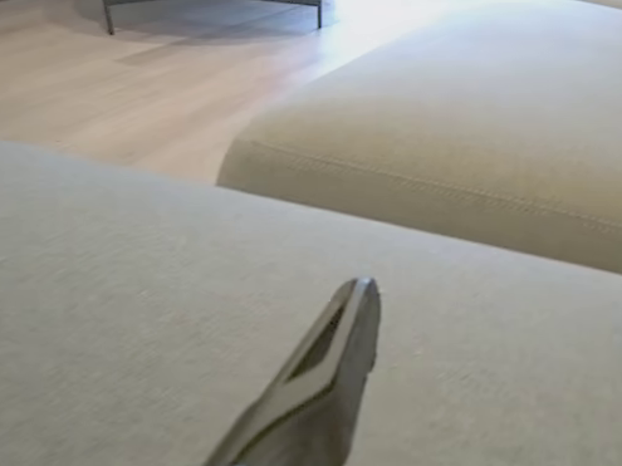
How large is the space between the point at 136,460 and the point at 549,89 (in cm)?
67.2

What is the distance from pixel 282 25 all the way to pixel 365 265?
7.434ft

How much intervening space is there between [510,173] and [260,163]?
256mm

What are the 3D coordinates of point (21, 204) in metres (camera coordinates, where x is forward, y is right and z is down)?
(0.472, -0.182, -0.019)

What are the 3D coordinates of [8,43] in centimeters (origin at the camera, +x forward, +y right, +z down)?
(214.3, -86.7, -56.2)

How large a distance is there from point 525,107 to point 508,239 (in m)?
0.211

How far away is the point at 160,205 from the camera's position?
0.469m

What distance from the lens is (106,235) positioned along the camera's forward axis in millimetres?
427

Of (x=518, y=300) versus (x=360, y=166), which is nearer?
(x=518, y=300)

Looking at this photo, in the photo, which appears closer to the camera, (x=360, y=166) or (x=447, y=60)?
(x=360, y=166)

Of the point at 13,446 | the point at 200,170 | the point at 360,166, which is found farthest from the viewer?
the point at 200,170

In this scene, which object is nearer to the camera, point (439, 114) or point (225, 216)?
point (225, 216)

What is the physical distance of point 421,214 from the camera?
0.597 meters

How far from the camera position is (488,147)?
0.611 metres

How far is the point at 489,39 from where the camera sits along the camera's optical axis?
97.7 cm

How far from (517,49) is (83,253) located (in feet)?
2.440

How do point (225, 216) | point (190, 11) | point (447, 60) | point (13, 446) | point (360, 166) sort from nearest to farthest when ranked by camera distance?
point (13, 446) → point (225, 216) → point (360, 166) → point (447, 60) → point (190, 11)

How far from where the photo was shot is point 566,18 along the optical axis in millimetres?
1174

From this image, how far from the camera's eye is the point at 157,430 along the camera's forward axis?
281mm

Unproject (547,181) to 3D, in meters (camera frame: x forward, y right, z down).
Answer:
(0.565, 0.222, -0.050)

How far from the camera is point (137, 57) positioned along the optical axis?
6.780 feet

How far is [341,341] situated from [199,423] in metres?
0.205

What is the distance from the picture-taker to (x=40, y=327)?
1.134 feet
